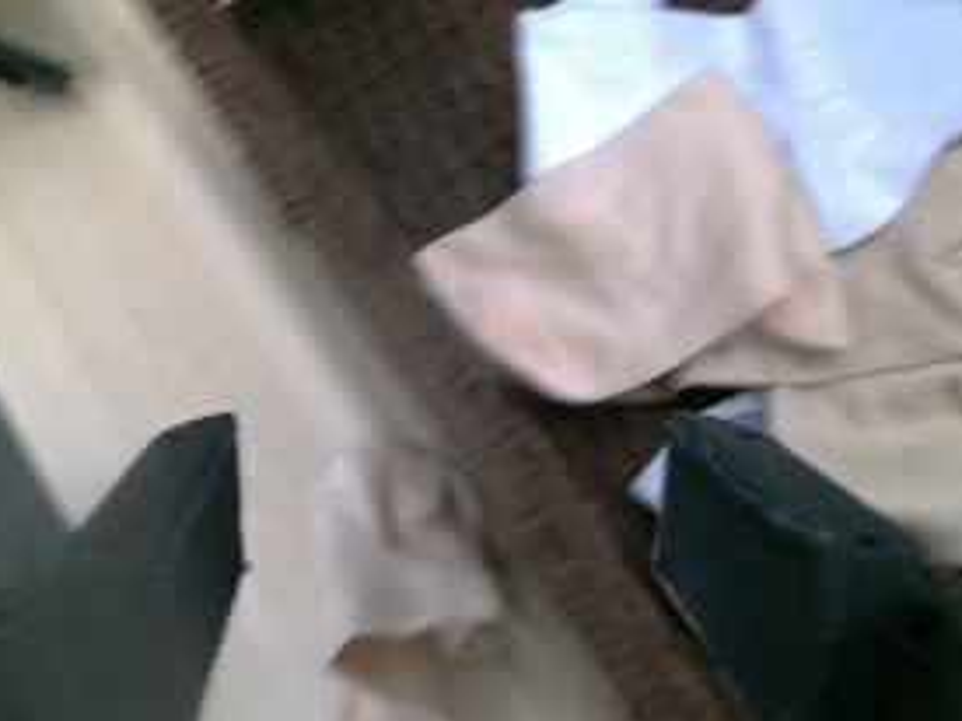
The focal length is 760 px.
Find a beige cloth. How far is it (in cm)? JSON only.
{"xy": [655, 246], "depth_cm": 23.1}
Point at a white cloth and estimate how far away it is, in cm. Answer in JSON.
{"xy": [872, 78], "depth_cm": 22.7}
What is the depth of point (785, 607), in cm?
7.3
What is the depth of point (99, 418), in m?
0.308
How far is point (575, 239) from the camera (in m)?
0.244
